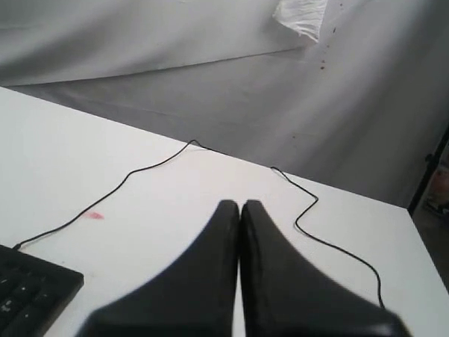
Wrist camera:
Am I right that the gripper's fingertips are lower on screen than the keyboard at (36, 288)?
No.
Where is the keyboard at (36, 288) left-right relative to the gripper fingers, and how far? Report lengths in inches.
6.8 inches to the left.
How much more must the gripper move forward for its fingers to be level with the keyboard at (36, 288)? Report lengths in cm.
16.0 centimetres.
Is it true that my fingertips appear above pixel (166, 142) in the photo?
No.
